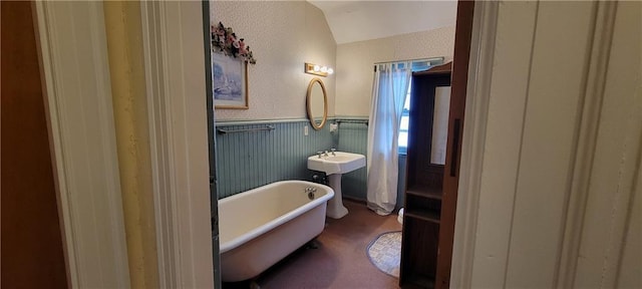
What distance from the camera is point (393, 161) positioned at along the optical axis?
344cm

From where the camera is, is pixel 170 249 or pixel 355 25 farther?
pixel 355 25

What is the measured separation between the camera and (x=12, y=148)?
0.59 metres

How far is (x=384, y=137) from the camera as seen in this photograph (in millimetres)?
3457

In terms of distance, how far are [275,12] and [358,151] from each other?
1.97 metres

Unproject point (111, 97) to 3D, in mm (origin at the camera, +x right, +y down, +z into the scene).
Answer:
(-511, -114, 685)

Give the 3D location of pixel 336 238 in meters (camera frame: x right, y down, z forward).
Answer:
(0.16, 0.95, 2.85)

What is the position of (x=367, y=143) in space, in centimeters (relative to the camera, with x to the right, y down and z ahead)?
(61, -1, 364)

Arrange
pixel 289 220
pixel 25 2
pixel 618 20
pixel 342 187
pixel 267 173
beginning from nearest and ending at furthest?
1. pixel 618 20
2. pixel 25 2
3. pixel 289 220
4. pixel 267 173
5. pixel 342 187

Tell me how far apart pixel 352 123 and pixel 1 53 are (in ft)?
11.1

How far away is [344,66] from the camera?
3.73m

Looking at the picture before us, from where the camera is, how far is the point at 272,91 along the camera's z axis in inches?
114

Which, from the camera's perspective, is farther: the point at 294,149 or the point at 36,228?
the point at 294,149

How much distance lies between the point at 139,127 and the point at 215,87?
1.73 meters

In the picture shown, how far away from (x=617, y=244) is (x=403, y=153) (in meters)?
3.26

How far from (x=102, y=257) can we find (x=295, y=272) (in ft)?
5.77

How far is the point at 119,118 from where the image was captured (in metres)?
0.70

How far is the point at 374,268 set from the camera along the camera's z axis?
7.63 ft

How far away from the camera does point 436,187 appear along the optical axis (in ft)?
6.68

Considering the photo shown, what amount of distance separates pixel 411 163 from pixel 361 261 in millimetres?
1007

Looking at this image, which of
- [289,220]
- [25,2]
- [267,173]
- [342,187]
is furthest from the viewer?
[342,187]

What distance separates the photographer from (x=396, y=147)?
3398 millimetres

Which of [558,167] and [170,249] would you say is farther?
[170,249]
